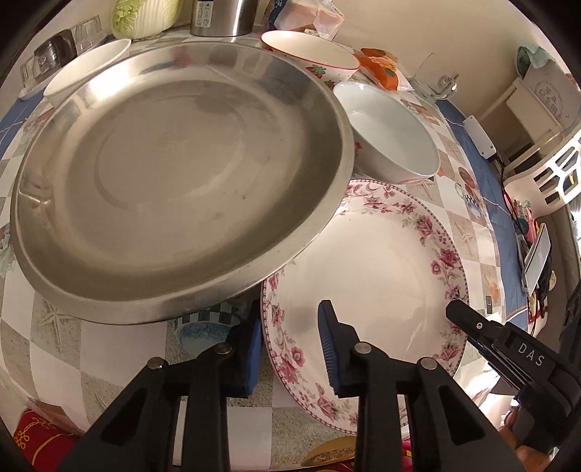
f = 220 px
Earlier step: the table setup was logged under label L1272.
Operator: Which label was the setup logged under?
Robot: Label L1272
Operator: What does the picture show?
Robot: A black gripper reaches over a cluttered table with a checkered cloth, holding a large metal bowl, a flower-rimmed plate, smaller bowls and cups.
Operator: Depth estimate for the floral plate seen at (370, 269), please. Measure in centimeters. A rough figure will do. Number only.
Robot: 16
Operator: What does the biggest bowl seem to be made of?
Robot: It seems to be made of metal, probably stainless steel.
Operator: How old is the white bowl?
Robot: The photo can't show how old it is.
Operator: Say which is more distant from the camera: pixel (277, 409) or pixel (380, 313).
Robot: pixel (380, 313)
